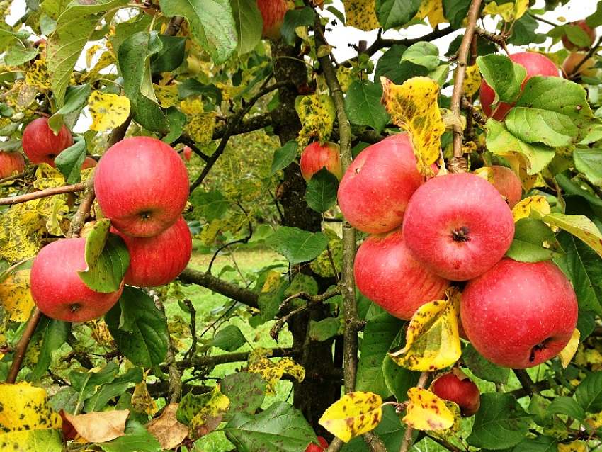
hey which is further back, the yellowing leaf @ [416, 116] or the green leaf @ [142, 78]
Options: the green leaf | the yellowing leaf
the green leaf
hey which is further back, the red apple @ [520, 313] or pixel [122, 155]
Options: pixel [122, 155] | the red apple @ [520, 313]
pixel [122, 155]
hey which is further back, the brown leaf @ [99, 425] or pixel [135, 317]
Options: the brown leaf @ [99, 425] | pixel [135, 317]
pixel [135, 317]
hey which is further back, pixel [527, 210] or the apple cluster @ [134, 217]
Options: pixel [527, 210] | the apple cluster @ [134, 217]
the apple cluster @ [134, 217]
